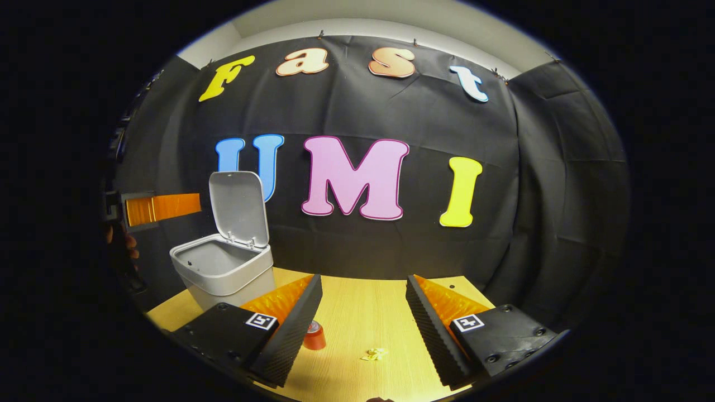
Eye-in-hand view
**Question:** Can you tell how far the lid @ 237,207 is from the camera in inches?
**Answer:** 14.1 inches

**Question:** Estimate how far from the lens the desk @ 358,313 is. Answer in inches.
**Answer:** 20.7 inches

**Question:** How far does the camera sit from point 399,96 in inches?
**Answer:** 22.8 inches

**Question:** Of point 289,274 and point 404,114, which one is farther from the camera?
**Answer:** point 289,274

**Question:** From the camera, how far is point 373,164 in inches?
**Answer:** 24.7 inches

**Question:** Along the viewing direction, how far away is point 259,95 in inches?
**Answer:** 19.4 inches

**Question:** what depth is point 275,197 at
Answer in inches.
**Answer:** 25.2 inches

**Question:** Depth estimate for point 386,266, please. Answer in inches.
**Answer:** 29.0 inches

